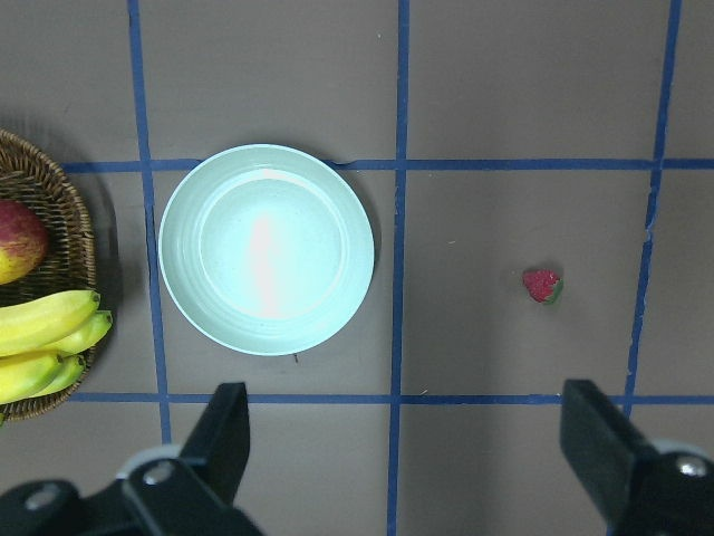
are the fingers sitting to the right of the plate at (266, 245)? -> Yes.
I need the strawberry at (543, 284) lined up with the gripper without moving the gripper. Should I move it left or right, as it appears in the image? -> Left.
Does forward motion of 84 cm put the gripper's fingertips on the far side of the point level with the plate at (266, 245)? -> Yes.
